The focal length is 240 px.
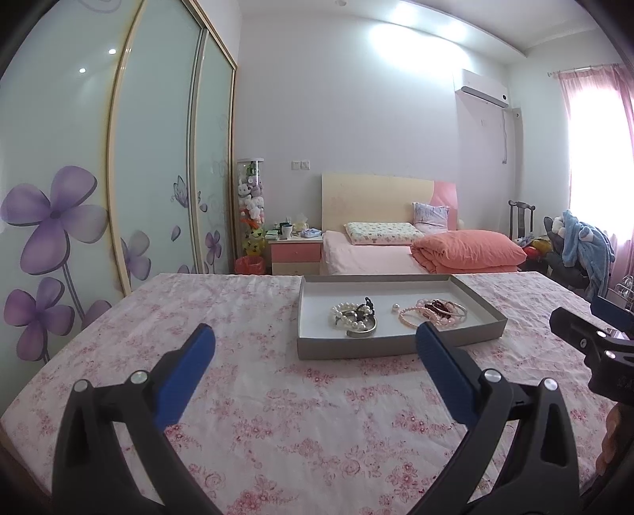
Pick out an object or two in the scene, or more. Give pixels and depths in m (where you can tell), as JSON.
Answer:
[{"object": "bed", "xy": [396, 253], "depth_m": 1.751}, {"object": "loose pearl", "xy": [394, 307], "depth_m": 0.402}, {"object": "silver bangle", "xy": [352, 319]}, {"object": "pink nightstand", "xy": [295, 255], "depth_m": 2.120}, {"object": "shallow grey tray", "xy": [396, 348], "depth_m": 0.286}]

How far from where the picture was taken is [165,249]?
1.156 m

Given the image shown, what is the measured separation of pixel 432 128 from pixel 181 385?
2.854 m

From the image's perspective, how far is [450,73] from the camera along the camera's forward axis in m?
1.924

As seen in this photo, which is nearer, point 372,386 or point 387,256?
point 372,386

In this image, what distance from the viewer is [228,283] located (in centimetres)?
52.1

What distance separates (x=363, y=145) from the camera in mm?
2201

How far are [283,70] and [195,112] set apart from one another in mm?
1254

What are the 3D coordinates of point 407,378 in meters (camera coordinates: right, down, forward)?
(0.108, 0.143, 0.250)

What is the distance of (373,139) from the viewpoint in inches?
85.93

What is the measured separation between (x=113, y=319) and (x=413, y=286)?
604mm

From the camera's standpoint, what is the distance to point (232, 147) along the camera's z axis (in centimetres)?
214.2

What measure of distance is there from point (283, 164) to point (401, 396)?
2.304m

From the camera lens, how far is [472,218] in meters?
2.456

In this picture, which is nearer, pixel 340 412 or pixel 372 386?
pixel 340 412

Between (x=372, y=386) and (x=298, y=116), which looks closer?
(x=372, y=386)

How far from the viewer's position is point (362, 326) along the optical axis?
1.161ft

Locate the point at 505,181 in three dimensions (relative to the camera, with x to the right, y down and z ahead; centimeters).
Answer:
(245.6, -100.2, 233.1)
